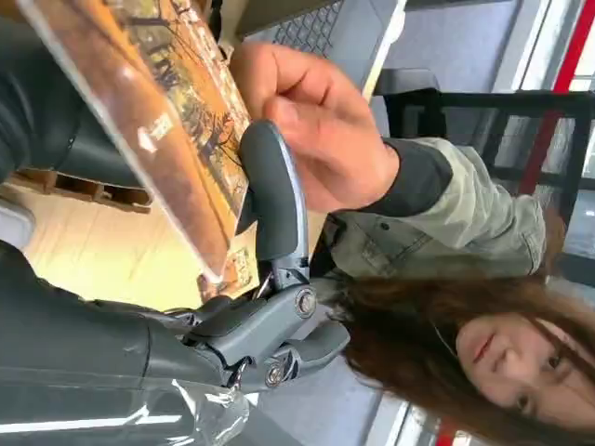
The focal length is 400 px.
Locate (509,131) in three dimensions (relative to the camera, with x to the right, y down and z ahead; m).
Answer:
(0.497, -0.216, 0.968)

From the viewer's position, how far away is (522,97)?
3.046ft

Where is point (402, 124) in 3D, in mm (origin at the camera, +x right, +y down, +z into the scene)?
(276, -262, 1080)

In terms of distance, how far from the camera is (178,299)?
46.5 cm

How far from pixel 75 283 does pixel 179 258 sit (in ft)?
0.385

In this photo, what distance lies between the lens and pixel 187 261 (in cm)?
46.4

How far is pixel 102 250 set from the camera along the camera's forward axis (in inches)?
14.90

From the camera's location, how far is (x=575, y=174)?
0.965 meters

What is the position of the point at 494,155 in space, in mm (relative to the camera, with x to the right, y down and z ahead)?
(481, -165, 1005)

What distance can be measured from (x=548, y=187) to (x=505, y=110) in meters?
0.217

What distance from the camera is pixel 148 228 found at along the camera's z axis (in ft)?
1.352

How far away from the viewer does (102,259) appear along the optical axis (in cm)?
38.0

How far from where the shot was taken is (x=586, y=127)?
36.09 inches

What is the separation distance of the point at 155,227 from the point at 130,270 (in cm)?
5.2

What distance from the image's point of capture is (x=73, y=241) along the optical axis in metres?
0.354
